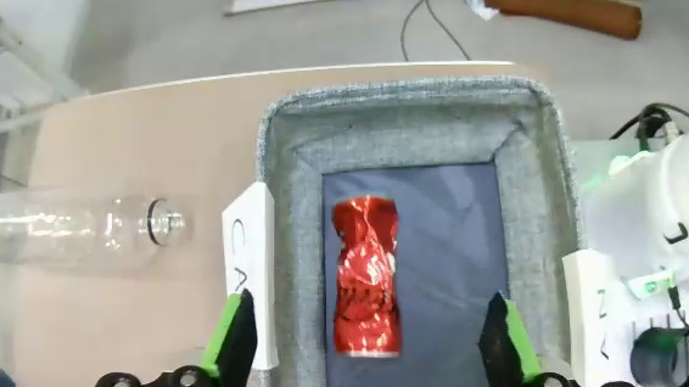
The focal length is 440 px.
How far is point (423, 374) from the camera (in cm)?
34.3
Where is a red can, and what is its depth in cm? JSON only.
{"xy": [367, 270], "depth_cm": 32.8}
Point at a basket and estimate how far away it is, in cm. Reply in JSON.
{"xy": [408, 105], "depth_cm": 33.3}
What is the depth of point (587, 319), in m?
0.253
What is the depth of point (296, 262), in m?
0.363
